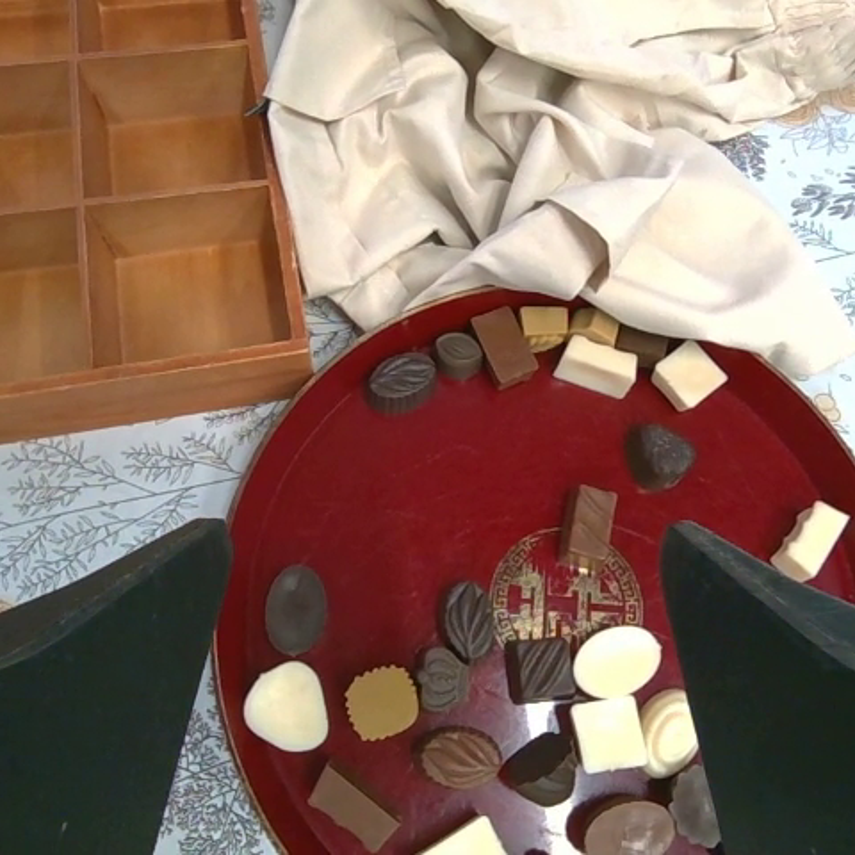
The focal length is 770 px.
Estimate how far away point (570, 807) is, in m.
0.31
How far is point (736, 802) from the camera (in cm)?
11.0
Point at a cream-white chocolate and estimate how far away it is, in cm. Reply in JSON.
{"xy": [800, 556], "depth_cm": 34.1}
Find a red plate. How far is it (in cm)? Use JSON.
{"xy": [407, 503], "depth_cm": 34.7}
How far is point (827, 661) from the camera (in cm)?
8.4
